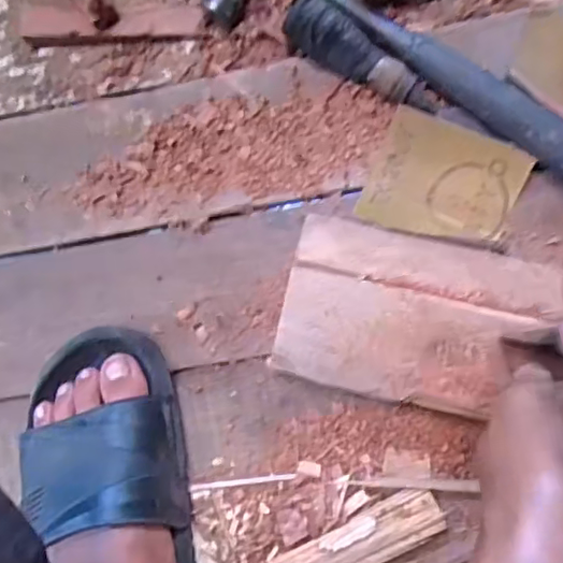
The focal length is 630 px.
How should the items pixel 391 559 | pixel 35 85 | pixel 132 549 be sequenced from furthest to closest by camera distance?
pixel 35 85 > pixel 391 559 > pixel 132 549

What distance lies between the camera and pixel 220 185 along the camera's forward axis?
0.47 metres

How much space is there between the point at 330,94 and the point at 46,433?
0.31 m

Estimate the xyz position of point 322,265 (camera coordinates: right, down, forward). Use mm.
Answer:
(27, -10, 411)

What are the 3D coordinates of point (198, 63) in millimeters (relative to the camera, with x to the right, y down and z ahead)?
(-62, -163, 475)

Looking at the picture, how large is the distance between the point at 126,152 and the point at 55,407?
0.19 m

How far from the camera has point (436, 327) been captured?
15.80 inches

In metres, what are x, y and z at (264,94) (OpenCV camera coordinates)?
(-0.012, -0.138, 0.466)

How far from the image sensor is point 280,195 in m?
0.46

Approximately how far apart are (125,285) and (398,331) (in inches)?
8.11

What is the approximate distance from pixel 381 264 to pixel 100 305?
21.3 centimetres

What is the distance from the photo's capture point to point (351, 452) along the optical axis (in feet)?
1.50

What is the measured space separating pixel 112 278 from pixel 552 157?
0.32 meters

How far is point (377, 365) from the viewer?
0.41 meters

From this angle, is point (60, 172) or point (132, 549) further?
point (60, 172)

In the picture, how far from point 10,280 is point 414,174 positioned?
31.0 cm

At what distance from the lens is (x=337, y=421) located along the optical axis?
458 mm

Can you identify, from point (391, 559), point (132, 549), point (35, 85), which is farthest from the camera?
point (35, 85)

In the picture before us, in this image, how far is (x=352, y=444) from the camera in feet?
1.50

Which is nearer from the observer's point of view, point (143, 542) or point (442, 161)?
point (143, 542)

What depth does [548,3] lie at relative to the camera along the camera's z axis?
46.2 cm

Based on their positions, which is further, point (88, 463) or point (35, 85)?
point (35, 85)

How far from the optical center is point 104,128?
1.559 feet
